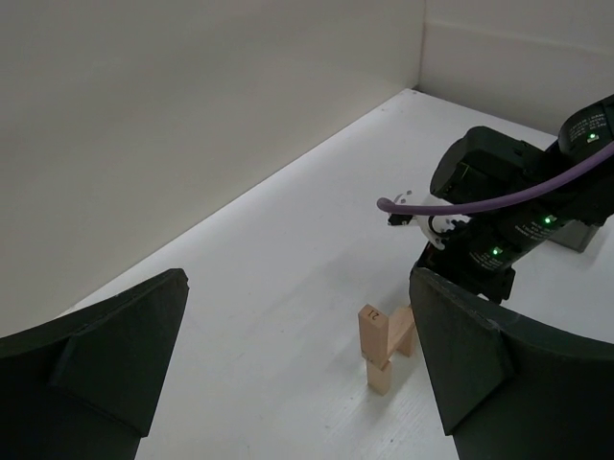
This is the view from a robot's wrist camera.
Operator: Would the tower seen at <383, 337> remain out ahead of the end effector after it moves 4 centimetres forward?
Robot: Yes.
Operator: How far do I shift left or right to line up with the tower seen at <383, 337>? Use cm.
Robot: Right 7.5 centimetres.
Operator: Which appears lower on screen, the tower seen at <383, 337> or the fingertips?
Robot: The tower seen at <383, 337>.
